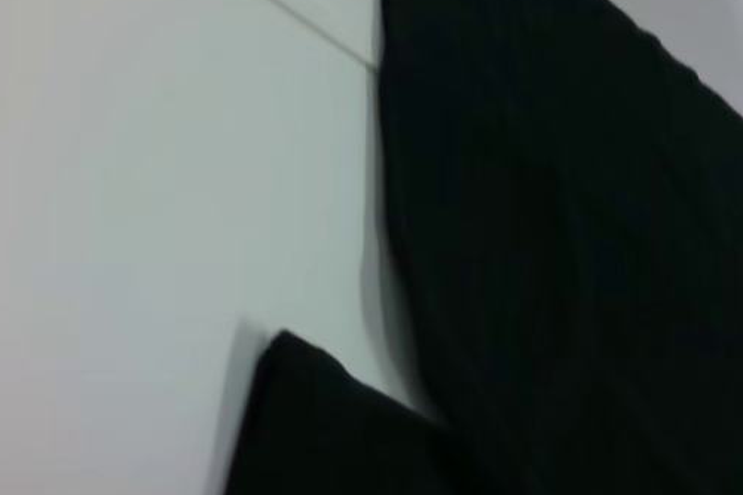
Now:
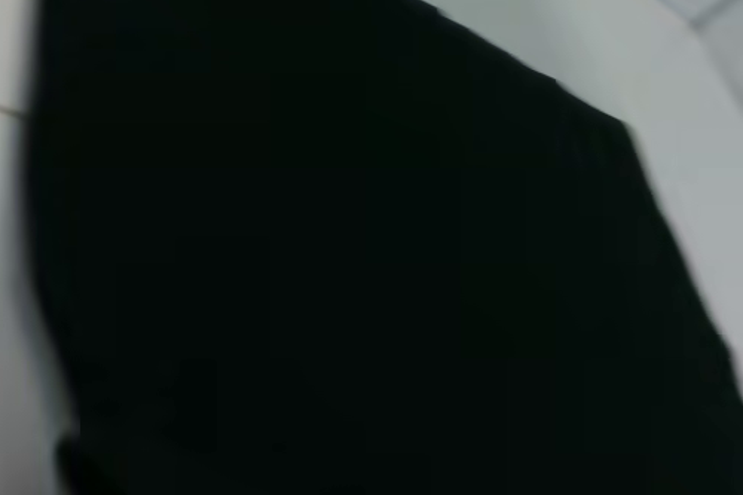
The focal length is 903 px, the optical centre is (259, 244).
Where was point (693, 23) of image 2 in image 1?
out of view
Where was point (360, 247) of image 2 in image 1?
[631, 248]
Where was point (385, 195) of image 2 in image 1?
[649, 209]
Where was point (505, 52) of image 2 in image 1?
[741, 116]
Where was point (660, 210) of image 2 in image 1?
out of view
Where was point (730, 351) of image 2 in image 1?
out of view
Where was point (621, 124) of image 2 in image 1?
out of view
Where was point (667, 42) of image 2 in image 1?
out of view
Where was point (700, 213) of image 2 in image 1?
out of view
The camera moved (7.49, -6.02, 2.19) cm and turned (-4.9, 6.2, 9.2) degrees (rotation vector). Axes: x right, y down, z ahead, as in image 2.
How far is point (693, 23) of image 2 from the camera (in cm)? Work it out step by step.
In image 1: out of view, so can't triangulate
Depth by eye ≈ 110.0 cm
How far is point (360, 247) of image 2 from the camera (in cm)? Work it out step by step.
In image 1: (631, 248)
Lens distortion: small
With the camera's turn undone = (631, 248) rotated by (4.9, -6.2, -9.2) degrees = (513, 122)
Shift in x = 513 - 360 = 153 px
Pixels from centre = 513 - 259 = 254 px
Depth = (focal length * move right - pixels from centre * move ahead) / shift = (903 * 7.49 - 254 * 2.19) / 153 = (6763.47 - 556.26) / 153 = 6207.21 / 153 = 40.6 cm
